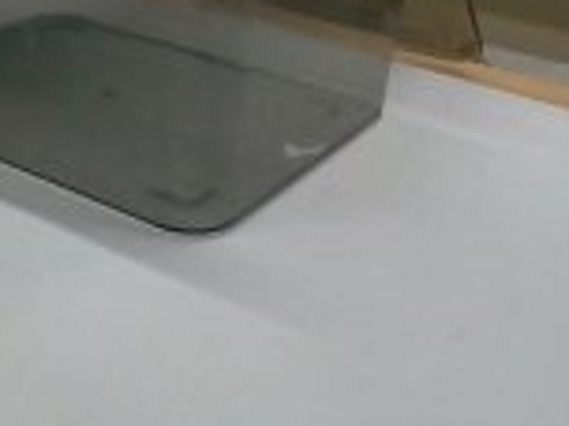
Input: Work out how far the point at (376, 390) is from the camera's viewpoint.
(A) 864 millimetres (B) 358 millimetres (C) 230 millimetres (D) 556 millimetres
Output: (C)
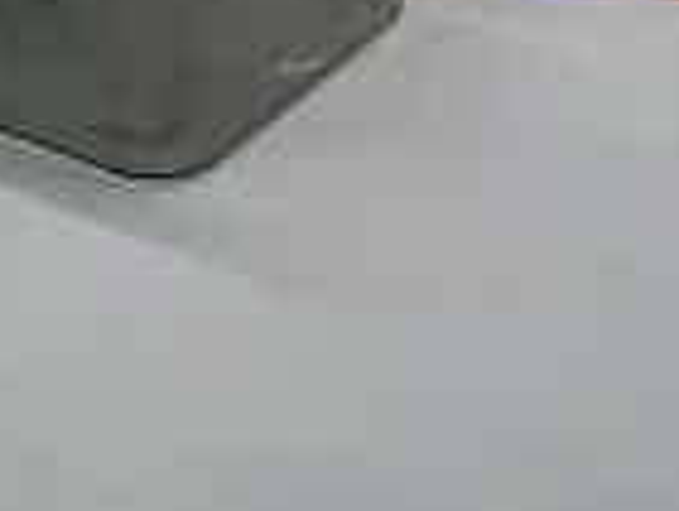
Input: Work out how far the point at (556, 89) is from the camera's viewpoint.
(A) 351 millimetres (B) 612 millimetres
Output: (A)
